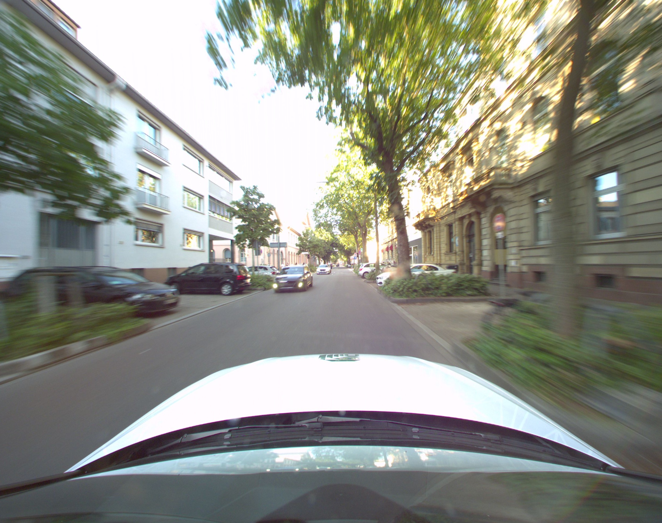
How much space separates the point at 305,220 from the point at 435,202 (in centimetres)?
5934

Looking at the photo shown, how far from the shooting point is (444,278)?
10463 millimetres

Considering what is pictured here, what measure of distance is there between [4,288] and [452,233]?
2339 cm

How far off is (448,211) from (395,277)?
10682mm

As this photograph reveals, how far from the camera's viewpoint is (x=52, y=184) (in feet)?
17.0

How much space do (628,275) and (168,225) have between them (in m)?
21.8

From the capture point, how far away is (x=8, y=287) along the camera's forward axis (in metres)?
8.53

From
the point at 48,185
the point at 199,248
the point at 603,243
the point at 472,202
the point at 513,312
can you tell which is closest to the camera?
the point at 513,312

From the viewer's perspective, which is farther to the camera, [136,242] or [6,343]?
[136,242]

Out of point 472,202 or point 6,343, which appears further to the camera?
point 472,202

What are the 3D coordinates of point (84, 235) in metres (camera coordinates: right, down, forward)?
(-11.60, -1.11, 11.42)

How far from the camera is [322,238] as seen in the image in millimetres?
64063

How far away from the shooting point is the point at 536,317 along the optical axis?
339 cm

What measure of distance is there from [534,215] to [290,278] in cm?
1195

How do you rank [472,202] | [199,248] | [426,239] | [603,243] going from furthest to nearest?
[426,239] → [199,248] → [472,202] → [603,243]

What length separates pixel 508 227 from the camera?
39.7 ft

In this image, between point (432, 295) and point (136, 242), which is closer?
point (432, 295)

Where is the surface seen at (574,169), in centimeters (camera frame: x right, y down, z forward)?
(294, -110, 306)

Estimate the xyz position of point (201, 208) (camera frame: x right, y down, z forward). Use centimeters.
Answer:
(-1118, -423, 2060)

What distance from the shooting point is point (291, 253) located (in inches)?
2231

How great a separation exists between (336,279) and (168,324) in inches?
653

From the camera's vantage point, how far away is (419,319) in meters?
6.57

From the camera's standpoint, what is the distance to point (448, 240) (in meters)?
19.9
